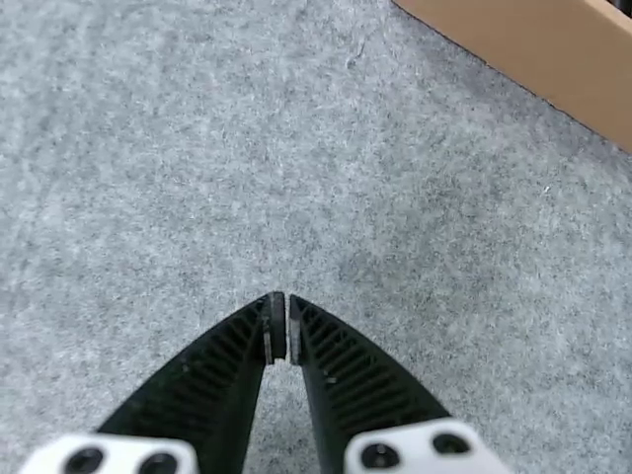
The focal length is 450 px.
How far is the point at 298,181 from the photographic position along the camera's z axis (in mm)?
210

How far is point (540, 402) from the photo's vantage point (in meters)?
0.23

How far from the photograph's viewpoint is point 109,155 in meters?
0.20

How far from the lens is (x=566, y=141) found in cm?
24.7

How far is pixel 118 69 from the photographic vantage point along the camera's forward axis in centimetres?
20.1

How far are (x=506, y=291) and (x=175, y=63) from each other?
0.644 feet

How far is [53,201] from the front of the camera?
0.19 m

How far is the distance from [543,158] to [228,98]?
0.554ft

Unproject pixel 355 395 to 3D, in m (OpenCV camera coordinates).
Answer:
(0.011, 0.033, 0.092)

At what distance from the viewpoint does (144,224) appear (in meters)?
0.20

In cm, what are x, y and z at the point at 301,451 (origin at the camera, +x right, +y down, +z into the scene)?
(-0.1, 10.0, 20.3)

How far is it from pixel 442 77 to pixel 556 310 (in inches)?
5.33

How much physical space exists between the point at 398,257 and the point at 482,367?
0.07 metres

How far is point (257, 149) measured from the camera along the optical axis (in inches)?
8.18

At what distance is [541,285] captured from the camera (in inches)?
9.29

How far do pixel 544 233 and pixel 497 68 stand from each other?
8.9 cm

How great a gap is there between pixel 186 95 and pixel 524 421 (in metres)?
0.23

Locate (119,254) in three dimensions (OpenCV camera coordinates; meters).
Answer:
(-0.079, 0.010, 0.193)
